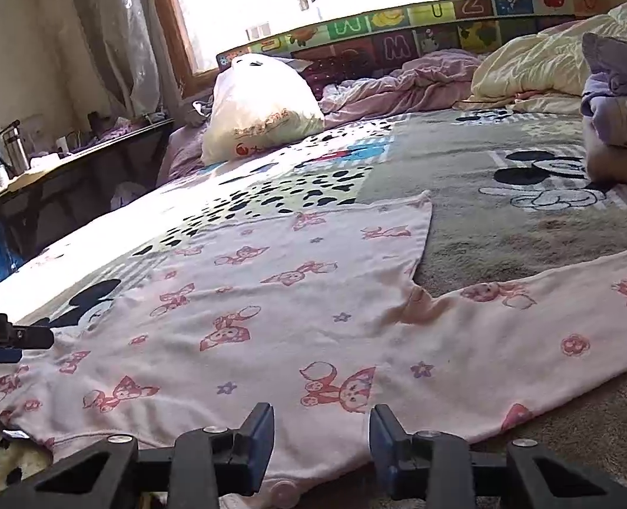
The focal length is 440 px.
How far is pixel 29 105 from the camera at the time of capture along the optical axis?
1.83 metres

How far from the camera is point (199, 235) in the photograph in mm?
528

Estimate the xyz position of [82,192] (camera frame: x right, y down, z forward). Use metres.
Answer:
(-1.243, -0.369, 2.127)

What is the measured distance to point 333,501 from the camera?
6.00 inches

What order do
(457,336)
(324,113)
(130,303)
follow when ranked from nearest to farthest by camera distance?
(457,336)
(130,303)
(324,113)

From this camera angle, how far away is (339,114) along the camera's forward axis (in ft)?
4.37

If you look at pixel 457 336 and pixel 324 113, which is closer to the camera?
pixel 457 336

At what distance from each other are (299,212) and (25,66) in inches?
86.65

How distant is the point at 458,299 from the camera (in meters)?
0.25

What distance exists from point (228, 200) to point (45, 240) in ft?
5.45

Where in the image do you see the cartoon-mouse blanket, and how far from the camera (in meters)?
(622, 443), 0.131 meters

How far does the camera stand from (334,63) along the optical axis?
1.68 metres

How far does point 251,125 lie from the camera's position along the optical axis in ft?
4.01

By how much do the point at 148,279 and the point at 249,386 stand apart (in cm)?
24.8

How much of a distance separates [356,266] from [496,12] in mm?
1611

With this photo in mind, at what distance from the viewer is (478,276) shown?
27.9cm

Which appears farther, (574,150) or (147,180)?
(147,180)

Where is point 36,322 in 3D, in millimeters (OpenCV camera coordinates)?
(-321, 68, 431)
